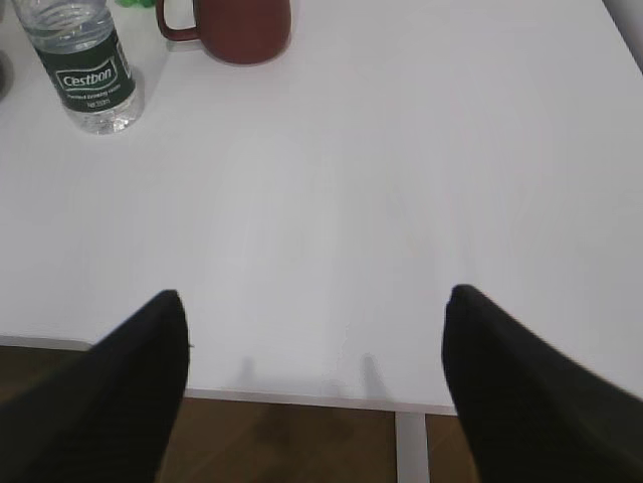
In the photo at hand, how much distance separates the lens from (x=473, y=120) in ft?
1.338

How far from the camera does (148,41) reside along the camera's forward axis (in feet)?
1.538

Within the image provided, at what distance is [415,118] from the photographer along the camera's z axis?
40.9 centimetres

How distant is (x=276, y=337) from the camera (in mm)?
298

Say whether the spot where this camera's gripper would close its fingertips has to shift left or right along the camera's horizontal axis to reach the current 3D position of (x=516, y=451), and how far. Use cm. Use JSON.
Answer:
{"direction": "right", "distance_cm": 3.3}

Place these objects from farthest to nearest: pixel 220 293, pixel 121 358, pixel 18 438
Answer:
pixel 220 293 > pixel 121 358 > pixel 18 438

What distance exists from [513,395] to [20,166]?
40.1 centimetres

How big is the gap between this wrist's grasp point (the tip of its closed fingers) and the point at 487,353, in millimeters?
42

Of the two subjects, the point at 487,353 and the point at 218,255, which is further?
the point at 218,255

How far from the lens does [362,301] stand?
0.312m

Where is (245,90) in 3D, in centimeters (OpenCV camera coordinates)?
(-6.8, -11.6, 42.9)

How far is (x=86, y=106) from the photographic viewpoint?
1.201ft

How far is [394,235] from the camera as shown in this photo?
1.118ft

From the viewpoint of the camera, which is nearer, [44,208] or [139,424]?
[139,424]

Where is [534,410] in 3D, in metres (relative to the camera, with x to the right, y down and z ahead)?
(0.032, 0.029, 0.076)

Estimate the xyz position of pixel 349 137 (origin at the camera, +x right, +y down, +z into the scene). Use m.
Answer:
(0.020, -0.069, 0.396)

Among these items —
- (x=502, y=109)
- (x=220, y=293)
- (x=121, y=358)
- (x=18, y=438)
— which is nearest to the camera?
(x=18, y=438)

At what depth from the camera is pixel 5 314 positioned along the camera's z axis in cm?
30.7

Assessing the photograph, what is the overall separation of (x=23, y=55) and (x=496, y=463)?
1.686ft

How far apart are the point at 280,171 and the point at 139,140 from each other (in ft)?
0.388

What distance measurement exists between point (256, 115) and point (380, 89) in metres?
0.110

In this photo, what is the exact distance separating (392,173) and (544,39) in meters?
0.229

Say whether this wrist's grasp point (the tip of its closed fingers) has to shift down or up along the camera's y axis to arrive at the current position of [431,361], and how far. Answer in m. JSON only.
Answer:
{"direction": "down", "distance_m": 0.056}

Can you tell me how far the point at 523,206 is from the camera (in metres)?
0.356

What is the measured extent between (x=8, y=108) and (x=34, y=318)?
209 mm

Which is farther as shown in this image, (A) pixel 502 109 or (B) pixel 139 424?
(A) pixel 502 109

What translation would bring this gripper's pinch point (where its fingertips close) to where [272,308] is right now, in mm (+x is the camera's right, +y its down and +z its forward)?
(-31, 28, 188)
